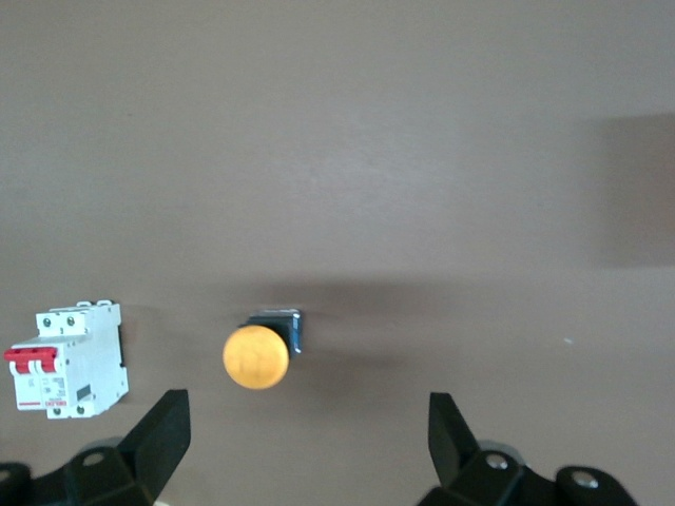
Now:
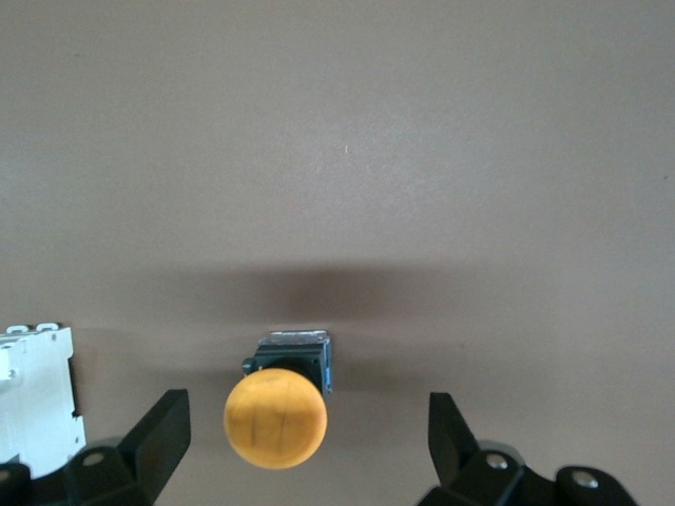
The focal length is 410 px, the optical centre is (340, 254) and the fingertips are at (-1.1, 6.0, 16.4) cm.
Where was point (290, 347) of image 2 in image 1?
[270, 317]
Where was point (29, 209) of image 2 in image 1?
[92, 219]
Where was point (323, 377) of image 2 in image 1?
[291, 337]
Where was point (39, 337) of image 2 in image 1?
[100, 309]
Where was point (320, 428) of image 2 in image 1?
[282, 363]
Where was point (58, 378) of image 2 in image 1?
[111, 338]
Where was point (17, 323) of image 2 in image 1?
[83, 299]
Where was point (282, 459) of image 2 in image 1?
[259, 382]
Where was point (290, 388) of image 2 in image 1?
[264, 337]
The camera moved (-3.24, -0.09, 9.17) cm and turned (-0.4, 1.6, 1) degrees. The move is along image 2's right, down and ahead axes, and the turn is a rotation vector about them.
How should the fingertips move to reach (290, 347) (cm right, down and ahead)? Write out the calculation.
In image 1: (270, 317)
Lens distortion: small
Without the rotation = (270, 317) rotated by (0.4, -1.6, -1) degrees = (259, 316)
Disparity in x = 259 - 290 = -31 px
Pixels from centre = 259 - 340 = -81 px
Depth = (focal length * move right - pixels from centre * move ahead) / disparity = (410 * (-3.24) - (-81) * 9.17) / (-31) = (-1328.4 - (-742.77)) / (-31) = -585.63 / (-31) = 18.9 cm
Right of the camera = (x - centre x) * depth / focal length = (290 - 340) * 18.9 / 410 = -2.3 cm
Down from the camera = (y - centre y) * depth / focal length = (347 - 254) * 18.9 / 410 = 4.3 cm
From the fingertips = (right, down, depth) - fingertips = (-2.3, 4.3, 18.9) - (-1.1, 6.0, 16.4) = (-1.2, -1.7, 2.5) cm
Between the fingers? no
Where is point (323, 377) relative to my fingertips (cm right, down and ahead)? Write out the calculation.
In image 1: (291, 337)
Lens distortion: small
Without the rotation = (291, 337) rotated by (0.4, -1.6, -1) degrees = (281, 335)
Disparity in x = 281 - 323 = -42 px
Pixels from centre = 281 - 340 = -59 px
Depth = (focal length * move right - pixels from centre * move ahead) / disparity = (410 * (-3.24) - (-59) * 9.17) / (-42) = (-1328.4 - (-541.03)) / (-42) = -787.37 / (-42) = 18.7 cm
Right of the camera = (x - centre x) * depth / focal length = (323 - 340) * 18.7 / 410 = -0.8 cm
Down from the camera = (y - centre y) * depth / focal length = (377 - 254) * 18.7 / 410 = 5.6 cm
From the fingertips = (right, down, depth) - fingertips = (-0.8, 5.6, 18.7) - (-1.1, 6.0, 16.4) = (0.3, -0.4, 2.3) cm
Between the fingers? no
